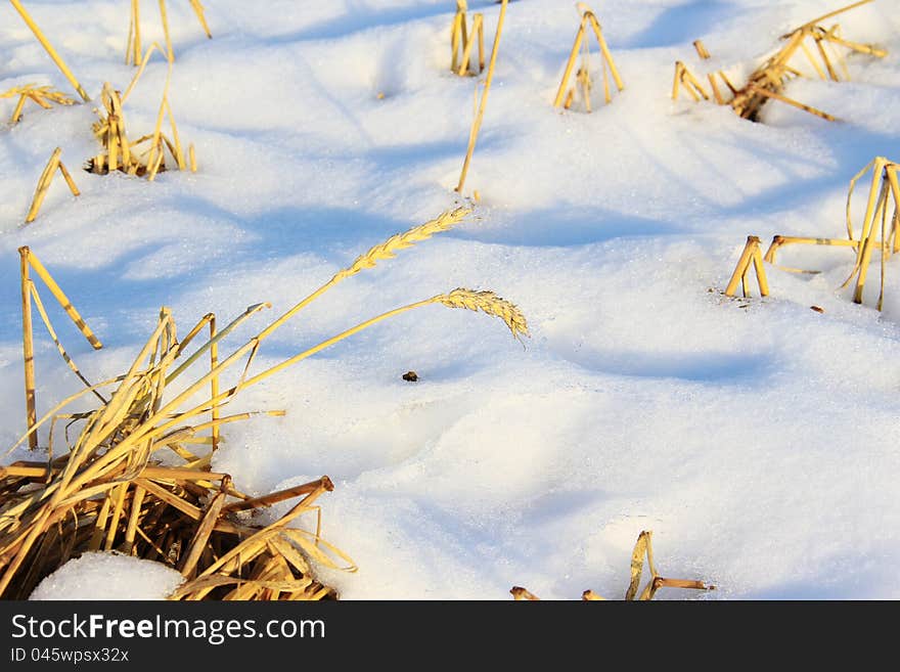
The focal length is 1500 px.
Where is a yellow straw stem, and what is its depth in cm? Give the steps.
Position in the image: (29, 349)
Opposite edges: (23, 247), (33, 449)
Apparent span = √((33 - 23)² + (449 - 247)²) = 202 px
Actual span ≈ 13.4 cm
Distance from the camera = focal length · actual span / apparent span = 1500 · 13.4 / 202 = 99.5 cm
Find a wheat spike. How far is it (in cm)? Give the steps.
Position in the image: (377, 256)
Opposite edges: (259, 333), (465, 207)
Apparent span = √((465 - 259)² + (333 - 207)²) = 241 px
Actual span ≈ 14.4 cm
Distance from the camera = focal length · actual span / apparent span = 1500 · 14.4 / 241 = 89.6 cm
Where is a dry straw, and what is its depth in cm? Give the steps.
Position in the image: (29, 334)
Opposite edges: (27, 247), (37, 445)
Apparent span = √((37 - 27)² + (445 - 247)²) = 198 px
Actual span ≈ 13.2 cm
Distance from the camera = focal length · actual span / apparent span = 1500 · 13.2 / 198 = 100.0 cm
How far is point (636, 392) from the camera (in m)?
1.052
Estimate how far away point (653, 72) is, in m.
1.467
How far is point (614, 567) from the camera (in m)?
0.955
